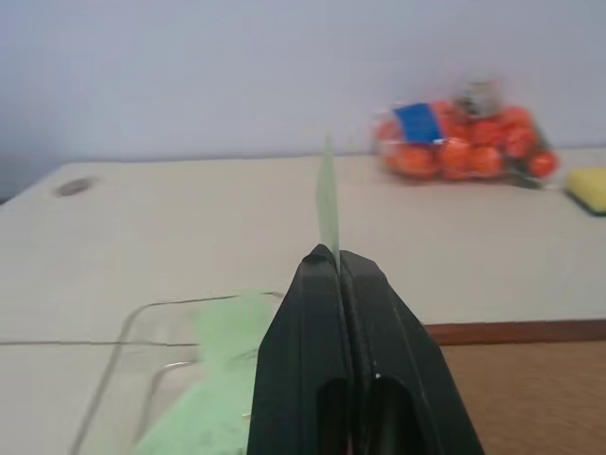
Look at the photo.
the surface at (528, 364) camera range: 23 centimeters
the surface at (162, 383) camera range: 23 centimeters
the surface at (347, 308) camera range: 7 centimeters
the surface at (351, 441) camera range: 6 centimeters
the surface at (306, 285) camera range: 8 centimeters
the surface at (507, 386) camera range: 22 centimeters
